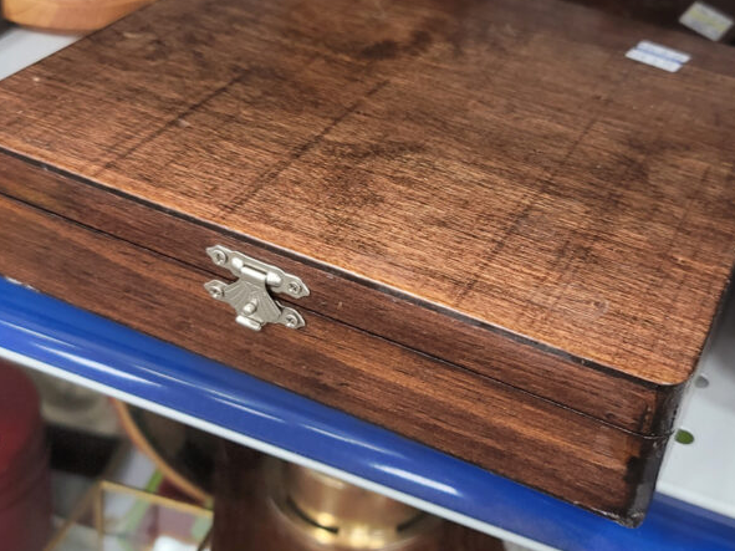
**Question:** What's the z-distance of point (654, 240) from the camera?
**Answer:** 50.8 cm

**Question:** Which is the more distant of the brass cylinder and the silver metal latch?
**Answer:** The brass cylinder

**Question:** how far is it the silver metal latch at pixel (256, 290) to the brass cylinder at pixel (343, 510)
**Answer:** 21.3 cm

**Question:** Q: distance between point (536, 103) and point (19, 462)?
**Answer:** 32.0 cm

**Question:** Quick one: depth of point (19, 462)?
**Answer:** 72.1 cm

